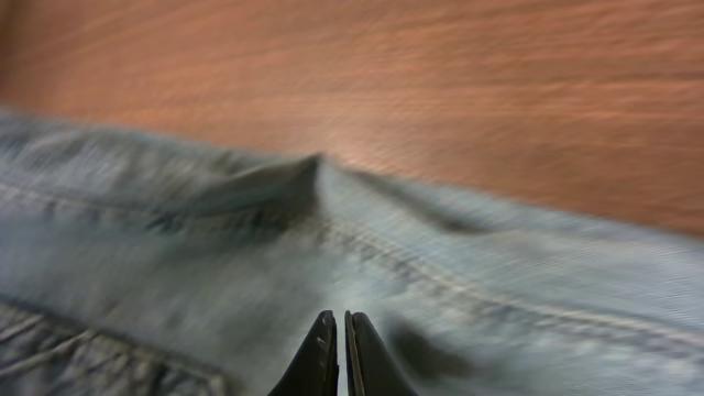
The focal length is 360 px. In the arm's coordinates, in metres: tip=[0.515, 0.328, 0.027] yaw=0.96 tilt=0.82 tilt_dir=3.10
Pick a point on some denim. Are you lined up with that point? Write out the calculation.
Denim: pixel (284, 246)
Spot straight below the gripper: (400, 317)
Gap right in the image ≈ -0.056 m
Gap up in the image ≈ 0.026 m
Image right, in the arm's axes = (cos(yaw), sin(yaw)) = (cos(0.96), sin(0.96)) = (0.574, 0.819)
Image up, in the arm's axes = (-sin(yaw), cos(yaw)) = (-0.819, 0.574)
Move = gap right · image right + gap up · image up = -0.056 · (0.574, 0.819) + 0.026 · (-0.819, 0.574) = (-0.053, -0.031) m
Target = tip + move = (0.515, 0.328) + (-0.053, -0.031) = (0.462, 0.297) m
Distance to move = √((-0.053)² + (-0.031)²) = 0.061 m
Lined up (within 0.02 m)? 0.061 ≥ 0.02, so no
